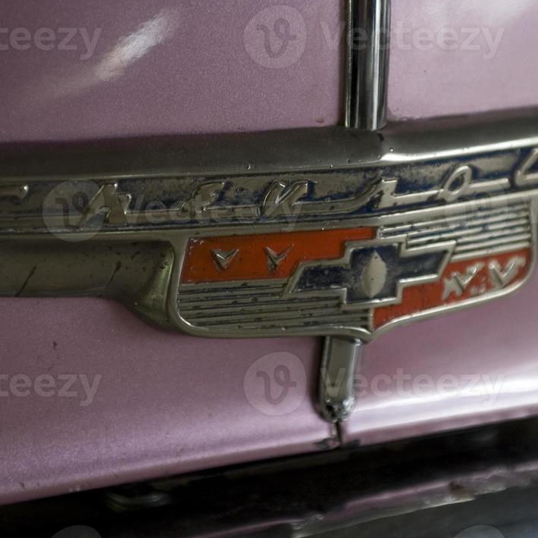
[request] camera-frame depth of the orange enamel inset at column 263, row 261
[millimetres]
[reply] 602 mm.
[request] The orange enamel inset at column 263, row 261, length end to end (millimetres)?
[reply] 78 mm.
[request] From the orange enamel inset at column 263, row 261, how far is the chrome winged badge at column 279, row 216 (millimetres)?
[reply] 21 mm.
